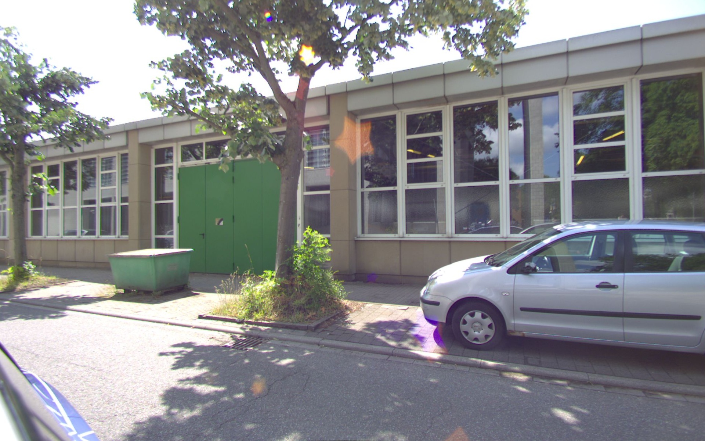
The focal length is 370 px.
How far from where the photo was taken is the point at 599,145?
729 centimetres

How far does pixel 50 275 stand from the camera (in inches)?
472

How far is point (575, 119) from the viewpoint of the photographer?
24.8 feet

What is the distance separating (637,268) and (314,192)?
7.42 metres

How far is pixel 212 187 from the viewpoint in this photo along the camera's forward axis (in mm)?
11521

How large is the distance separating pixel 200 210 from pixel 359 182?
5526 mm

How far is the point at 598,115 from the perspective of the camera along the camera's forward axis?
7.31m

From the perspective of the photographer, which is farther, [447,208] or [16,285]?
[16,285]

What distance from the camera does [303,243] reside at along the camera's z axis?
22.3 ft

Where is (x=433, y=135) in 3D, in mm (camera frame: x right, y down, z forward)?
(2037, -1936, 8678)

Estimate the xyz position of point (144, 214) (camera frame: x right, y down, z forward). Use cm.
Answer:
(-684, -17, 1238)

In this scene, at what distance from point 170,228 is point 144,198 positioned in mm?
1396

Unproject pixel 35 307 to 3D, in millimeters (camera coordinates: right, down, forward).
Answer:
(-6226, 1716, 7326)

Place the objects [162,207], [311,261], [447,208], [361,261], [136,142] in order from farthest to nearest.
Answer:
1. [162,207]
2. [136,142]
3. [361,261]
4. [447,208]
5. [311,261]

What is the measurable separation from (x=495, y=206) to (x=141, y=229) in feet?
36.1

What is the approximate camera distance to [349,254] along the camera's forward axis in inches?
354

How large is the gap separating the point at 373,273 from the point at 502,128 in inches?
172

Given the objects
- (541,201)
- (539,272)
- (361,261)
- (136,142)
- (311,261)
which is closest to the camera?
(539,272)

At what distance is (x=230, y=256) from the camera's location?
1113 centimetres

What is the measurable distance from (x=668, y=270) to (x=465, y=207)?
16.1 ft

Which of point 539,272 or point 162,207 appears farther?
point 162,207

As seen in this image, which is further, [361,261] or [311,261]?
[361,261]

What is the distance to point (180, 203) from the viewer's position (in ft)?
39.5
